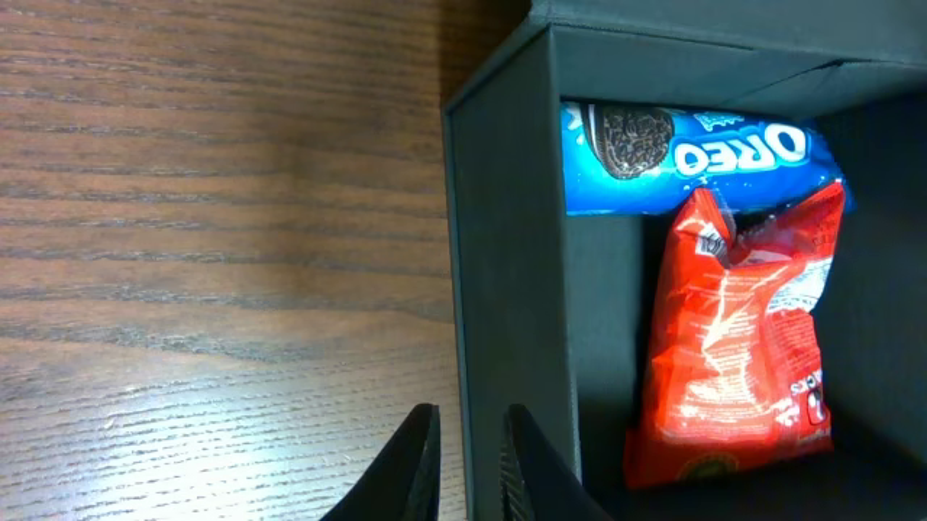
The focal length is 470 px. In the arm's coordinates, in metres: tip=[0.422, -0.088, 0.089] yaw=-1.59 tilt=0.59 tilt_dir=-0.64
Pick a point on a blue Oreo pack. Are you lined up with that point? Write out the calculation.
Blue Oreo pack: pixel (645, 152)
Spot straight below the gripper: (462, 427)
Gap right in the image ~ 0.091 m
Gap up in the image ~ 0.077 m
Image right, in the arm's axes = (cos(yaw), sin(yaw)) = (cos(-1.59), sin(-1.59)) = (-0.019, -1.000)
Image up, in the arm's axes = (-sin(yaw), cos(yaw)) = (1.000, -0.019)
Move = gap right * image right + gap up * image up = 0.091 * (-0.019, -1.000) + 0.077 * (1.000, -0.019) = (0.075, -0.092) m
Goal = tip + move = (0.422, -0.088) + (0.075, -0.092) = (0.497, -0.180) m
Distance to move = sqrt(0.075**2 + (-0.092)**2) = 0.119 m
Lined up (within 0.02 m)? 0.119 >= 0.02, so no
